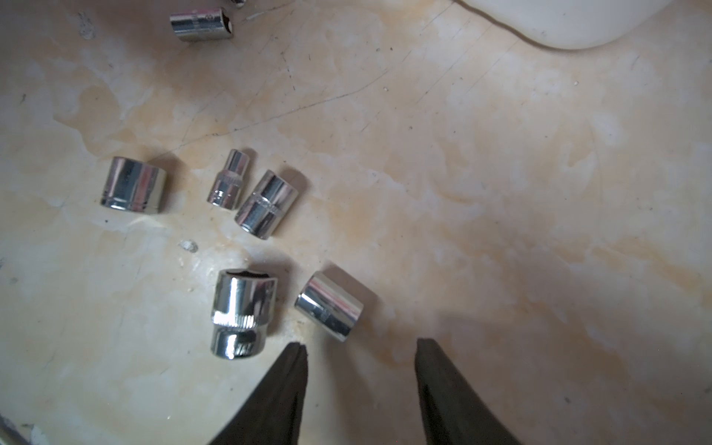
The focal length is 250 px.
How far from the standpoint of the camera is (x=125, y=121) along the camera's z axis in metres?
0.13

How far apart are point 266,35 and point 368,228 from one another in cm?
11.0

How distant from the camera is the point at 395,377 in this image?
11.5 cm

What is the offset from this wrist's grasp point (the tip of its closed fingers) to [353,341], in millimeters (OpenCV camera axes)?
(-3, 3, 21)

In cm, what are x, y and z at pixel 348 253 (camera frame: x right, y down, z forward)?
(-0.5, 1.6, 12.0)

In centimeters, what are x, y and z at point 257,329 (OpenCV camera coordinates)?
(-4.2, 4.3, 10.3)

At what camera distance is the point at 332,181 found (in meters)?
0.12

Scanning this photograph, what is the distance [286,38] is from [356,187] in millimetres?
84

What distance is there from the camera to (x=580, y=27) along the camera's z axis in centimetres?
11.4

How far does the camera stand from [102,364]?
0.380ft

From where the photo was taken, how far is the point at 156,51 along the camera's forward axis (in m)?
0.13

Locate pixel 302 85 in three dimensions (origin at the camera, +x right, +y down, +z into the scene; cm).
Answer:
(-2.9, -6.5, 13.0)

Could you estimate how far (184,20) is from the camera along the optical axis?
12.3 centimetres

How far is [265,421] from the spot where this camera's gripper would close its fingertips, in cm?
3.8

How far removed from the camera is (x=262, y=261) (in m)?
0.12

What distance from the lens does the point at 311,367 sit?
0.378ft

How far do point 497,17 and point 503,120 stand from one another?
0.170ft

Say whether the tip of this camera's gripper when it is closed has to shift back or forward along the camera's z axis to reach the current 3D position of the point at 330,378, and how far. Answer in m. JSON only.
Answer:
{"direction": "forward", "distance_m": 0.020}

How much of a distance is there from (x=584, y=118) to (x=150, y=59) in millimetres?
227

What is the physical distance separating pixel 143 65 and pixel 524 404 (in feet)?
0.81

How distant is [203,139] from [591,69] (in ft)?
0.67

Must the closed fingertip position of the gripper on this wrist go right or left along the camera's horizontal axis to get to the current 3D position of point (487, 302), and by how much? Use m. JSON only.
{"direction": "right", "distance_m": 0.060}
